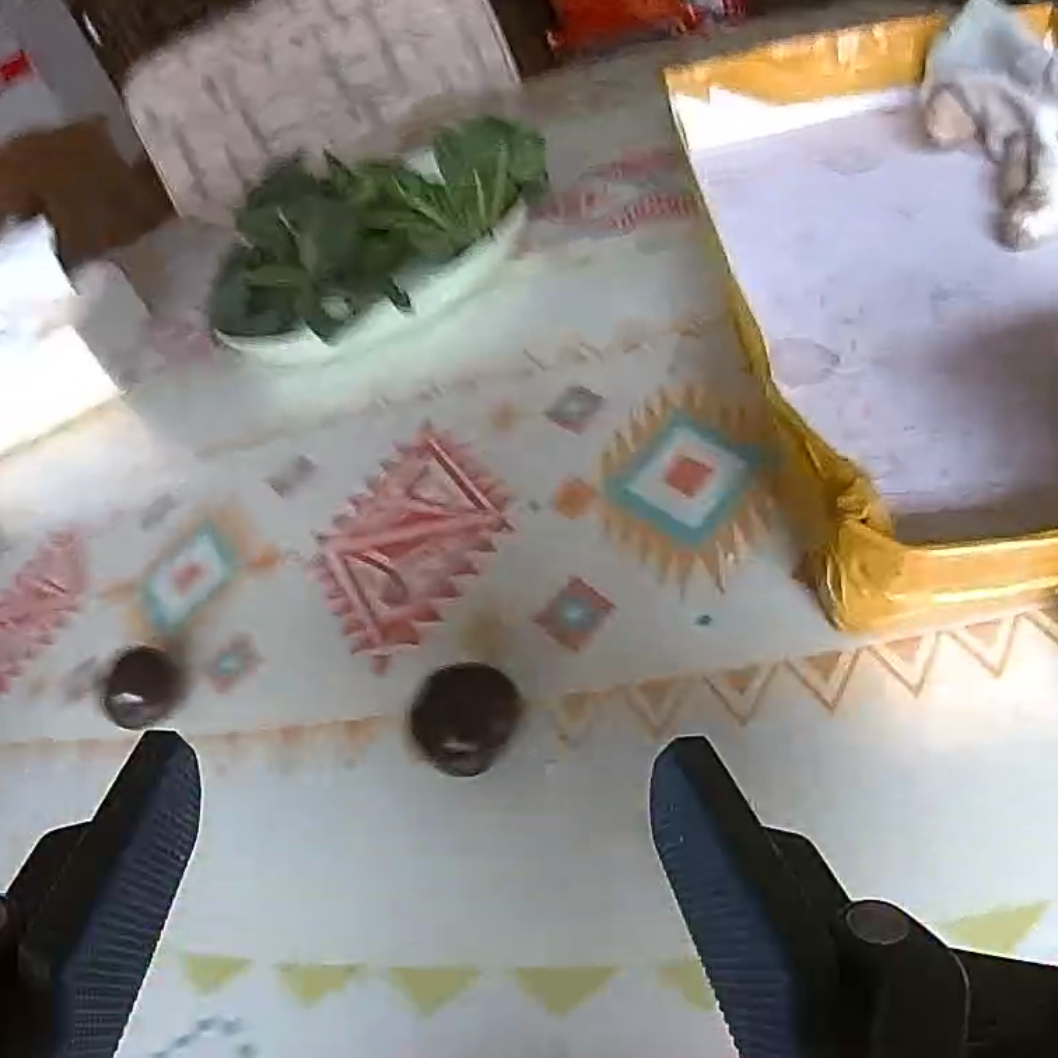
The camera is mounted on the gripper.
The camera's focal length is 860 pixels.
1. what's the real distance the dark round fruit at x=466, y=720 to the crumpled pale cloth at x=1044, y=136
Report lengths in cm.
Around 31.1 cm
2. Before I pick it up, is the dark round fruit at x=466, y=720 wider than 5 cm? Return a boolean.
False
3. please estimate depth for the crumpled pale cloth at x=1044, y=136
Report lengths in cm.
Around 24.8 cm
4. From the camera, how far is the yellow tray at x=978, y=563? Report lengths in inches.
Around 6.1 in
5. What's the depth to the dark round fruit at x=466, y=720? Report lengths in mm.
Around 204 mm
